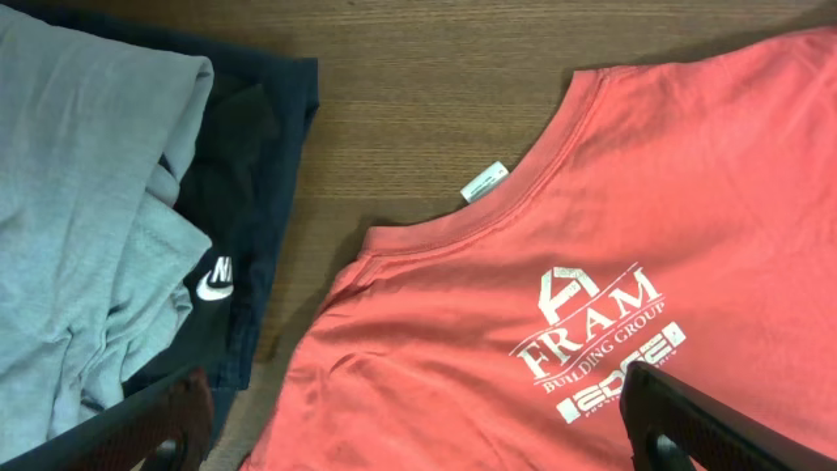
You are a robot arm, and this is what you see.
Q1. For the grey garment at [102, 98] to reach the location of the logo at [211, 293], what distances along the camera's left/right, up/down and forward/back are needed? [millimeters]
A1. 31 mm to the right, 96 mm down, 41 mm forward

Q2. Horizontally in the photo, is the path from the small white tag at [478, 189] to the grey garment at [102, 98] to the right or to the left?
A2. Left

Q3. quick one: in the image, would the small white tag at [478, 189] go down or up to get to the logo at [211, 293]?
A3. Down

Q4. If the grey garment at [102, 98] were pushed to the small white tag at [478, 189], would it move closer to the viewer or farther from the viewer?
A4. Farther

